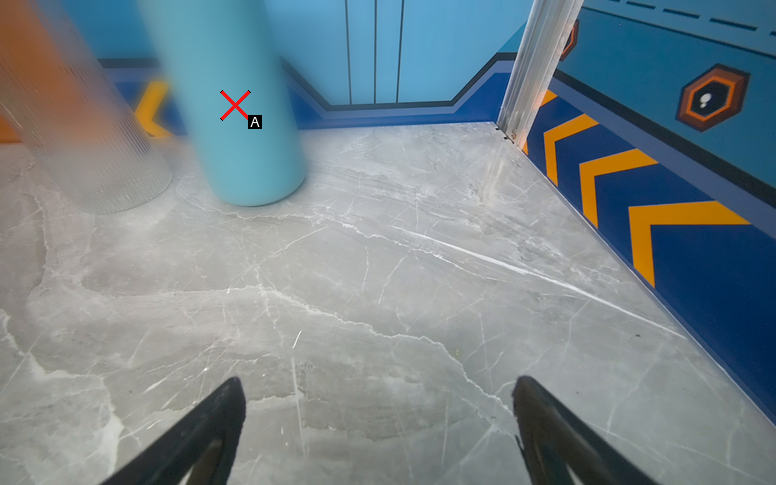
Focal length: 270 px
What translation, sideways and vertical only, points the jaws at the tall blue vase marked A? Needs 109 mm left and 76 mm up to point at the tall blue vase marked A.
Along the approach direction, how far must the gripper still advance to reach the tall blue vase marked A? I'd say 171 mm.
